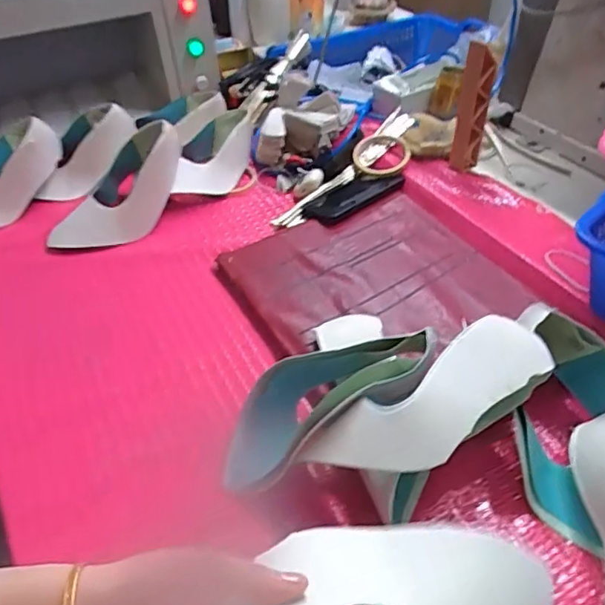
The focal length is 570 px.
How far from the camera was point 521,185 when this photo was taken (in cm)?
87.3

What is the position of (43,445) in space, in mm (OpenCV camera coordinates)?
(-292, 161, 639)

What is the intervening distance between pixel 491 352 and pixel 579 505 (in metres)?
0.164

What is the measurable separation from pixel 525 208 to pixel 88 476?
26.86 inches

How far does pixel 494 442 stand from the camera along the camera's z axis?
1.931ft

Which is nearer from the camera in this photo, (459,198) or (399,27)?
(459,198)

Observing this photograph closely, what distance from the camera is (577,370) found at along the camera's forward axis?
602 mm

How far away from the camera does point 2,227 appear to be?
34.34 inches

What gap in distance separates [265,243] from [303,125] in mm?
246

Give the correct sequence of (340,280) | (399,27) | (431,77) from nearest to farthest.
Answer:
(340,280) < (431,77) < (399,27)

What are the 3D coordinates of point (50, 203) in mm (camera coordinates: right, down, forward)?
(-432, -170, 956)

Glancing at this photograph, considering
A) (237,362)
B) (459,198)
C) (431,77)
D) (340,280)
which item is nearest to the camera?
(237,362)

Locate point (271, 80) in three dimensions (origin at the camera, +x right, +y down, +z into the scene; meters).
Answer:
(-0.061, -0.437, 1.099)

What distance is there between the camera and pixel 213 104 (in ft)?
3.357

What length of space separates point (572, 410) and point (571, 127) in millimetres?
525

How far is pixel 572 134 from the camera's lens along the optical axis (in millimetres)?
928

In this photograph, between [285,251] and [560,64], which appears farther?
[560,64]

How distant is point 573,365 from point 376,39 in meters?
1.084

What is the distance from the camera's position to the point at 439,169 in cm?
90.0

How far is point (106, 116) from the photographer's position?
36.05 inches

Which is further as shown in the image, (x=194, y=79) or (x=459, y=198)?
(x=194, y=79)

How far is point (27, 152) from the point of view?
86.5 centimetres

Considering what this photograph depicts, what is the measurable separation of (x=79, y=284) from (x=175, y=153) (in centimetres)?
24.4
